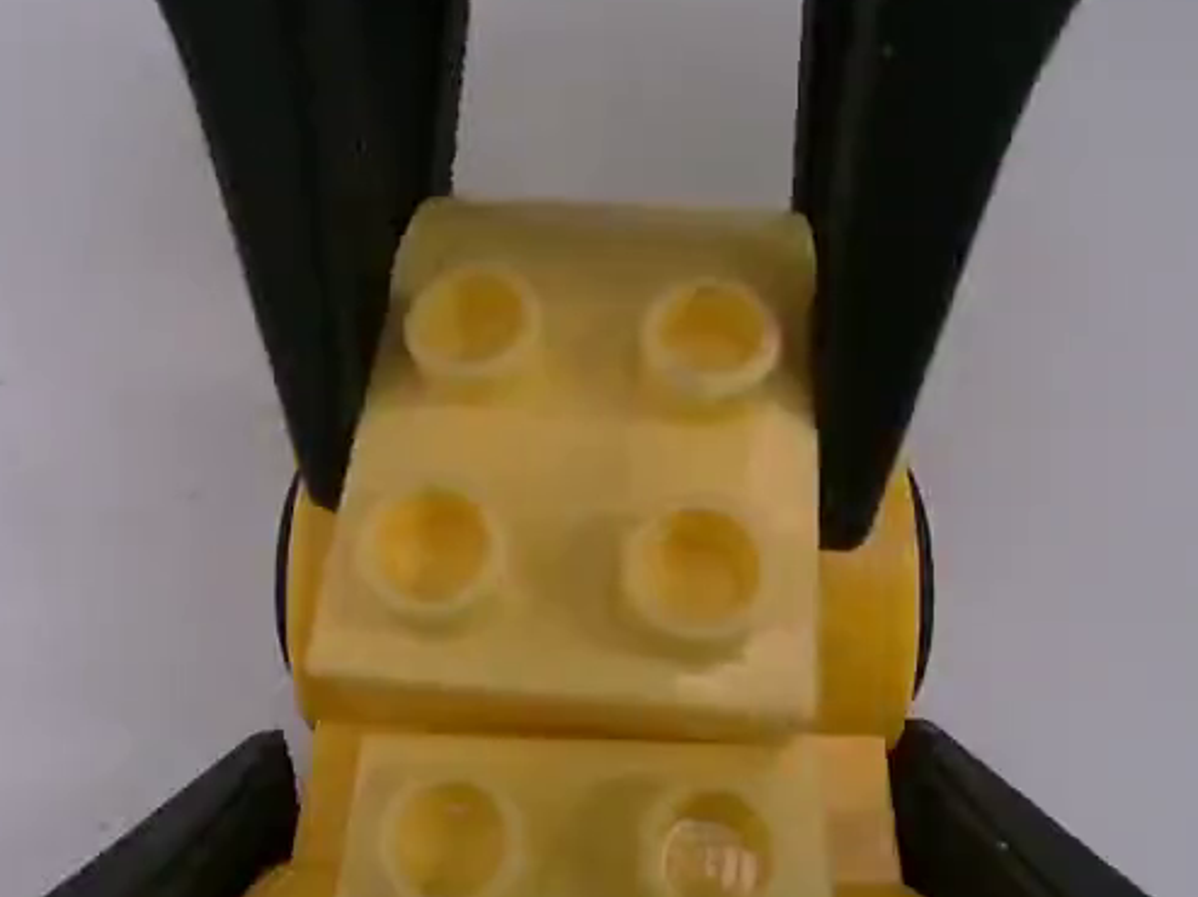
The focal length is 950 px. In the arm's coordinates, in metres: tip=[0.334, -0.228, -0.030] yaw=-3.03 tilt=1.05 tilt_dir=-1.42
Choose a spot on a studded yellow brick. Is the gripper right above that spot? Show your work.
Studded yellow brick: at (566, 469)
Spot straight below the gripper: (590, 781)
Offset right in the image ~ 0.001 m
Offset up in the image ~ 0.011 m
Image right, in the arm's axes = (cos(yaw), sin(yaw)) = (cos(-3.03), sin(-3.03)) = (-0.994, -0.111)
Image up, in the arm's axes = (-sin(yaw), cos(yaw)) = (0.111, -0.994)
Move = offset right * image right + offset up * image up = 0.001 * (-0.994, -0.111) + 0.011 * (0.111, -0.994) = (0.000, -0.011) m
Goal = tip + move = (0.334, -0.228) + (0.000, -0.011) = (0.334, -0.239) m
Length of the move = sqrt(0.000**2 + (-0.011)**2) = 0.011 m
Lined up (within 0.02 m)? 0.011 < 0.02, so yes
